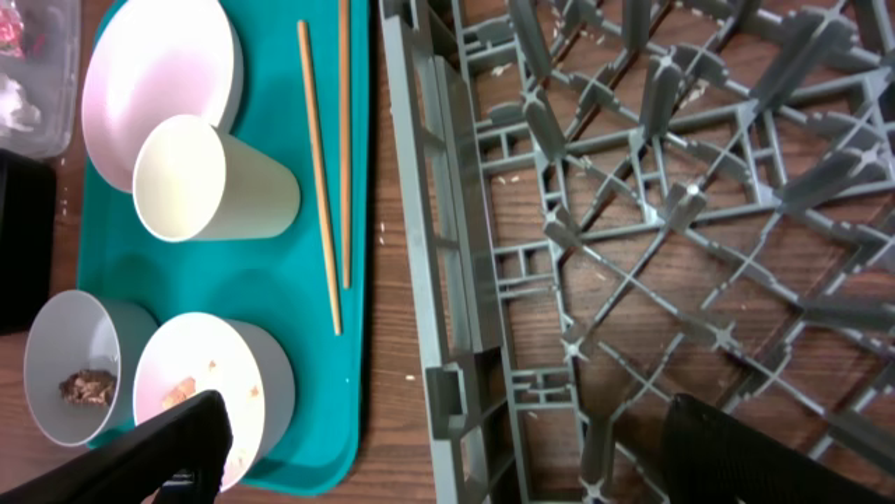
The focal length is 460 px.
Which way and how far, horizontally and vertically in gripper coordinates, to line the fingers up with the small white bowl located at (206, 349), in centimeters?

Aligning the claw with the small white bowl located at (206, 349) in the gripper's own frame takes 18.1 centimeters left and 13.9 centimeters down.

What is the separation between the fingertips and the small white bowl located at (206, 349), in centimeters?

Something like 30.8 centimeters.

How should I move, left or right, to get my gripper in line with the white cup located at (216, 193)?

It's left for the white cup located at (216, 193).

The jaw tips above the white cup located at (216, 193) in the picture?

No.

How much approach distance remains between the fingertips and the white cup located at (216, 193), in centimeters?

The white cup located at (216, 193) is 17.5 centimeters ahead.

